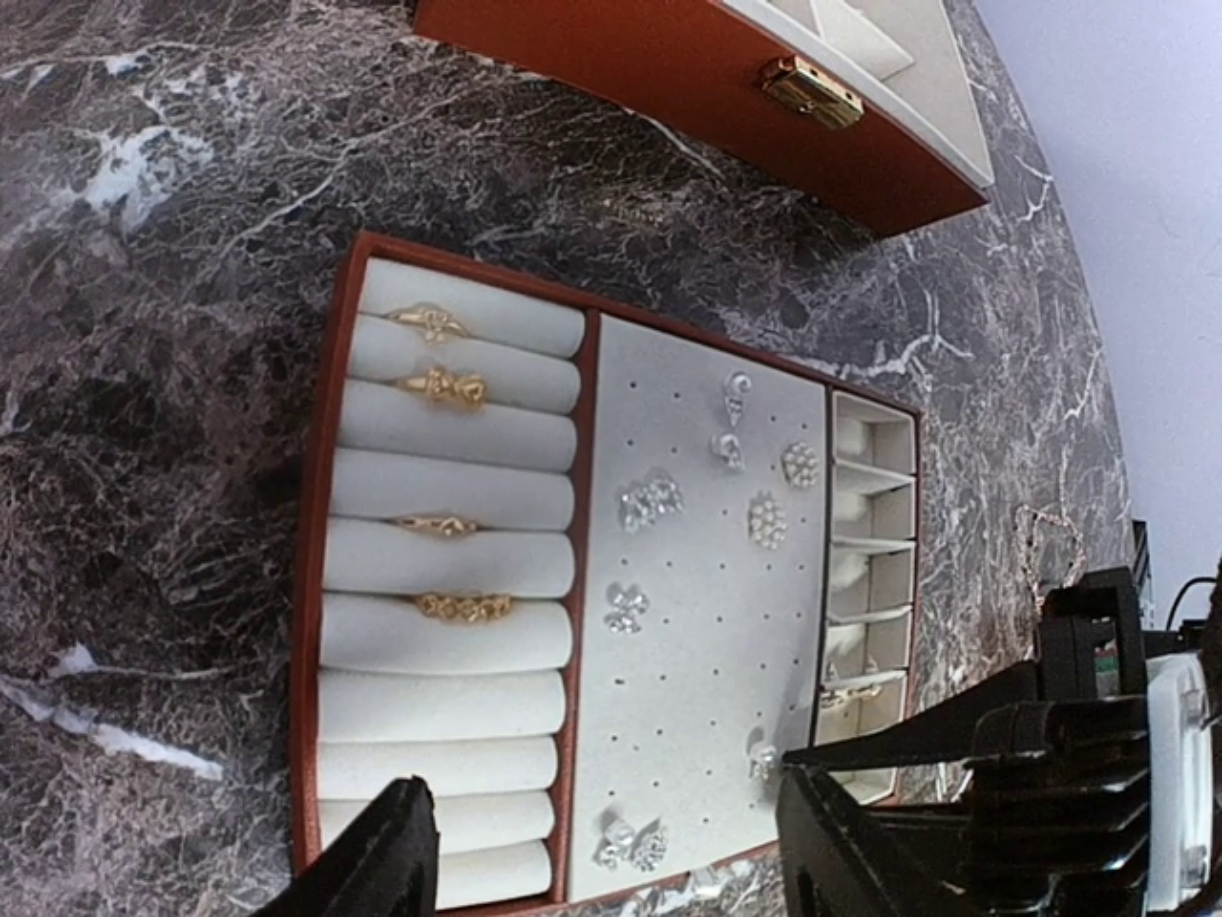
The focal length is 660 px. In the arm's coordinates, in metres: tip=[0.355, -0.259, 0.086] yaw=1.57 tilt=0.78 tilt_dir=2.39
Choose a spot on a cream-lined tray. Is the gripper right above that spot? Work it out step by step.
Cream-lined tray: pixel (499, 405)
Spot straight below the gripper: (484, 734)
Error right in the image ≈ 0.004 m
Error up in the image ≈ 0.072 m
Image right, in the arm's axes = (cos(yaw), sin(yaw)) = (cos(1.57), sin(1.57)) = (0.001, 1.000)
Image up, in the arm's axes = (-sin(yaw), cos(yaw)) = (-1.000, 0.001)
Move = error right × image right + error up × image up = 0.004 × (0.001, 1.000) + 0.072 × (-1.000, 0.001) = (-0.072, 0.004) m
Target = tip + move = (0.355, -0.259) + (-0.072, 0.004) = (0.283, -0.255) m
Distance to move = √((-0.072)² + 0.004²) = 0.072 m
Lined up (within 0.02 m)? 0.072 ≥ 0.02, so no
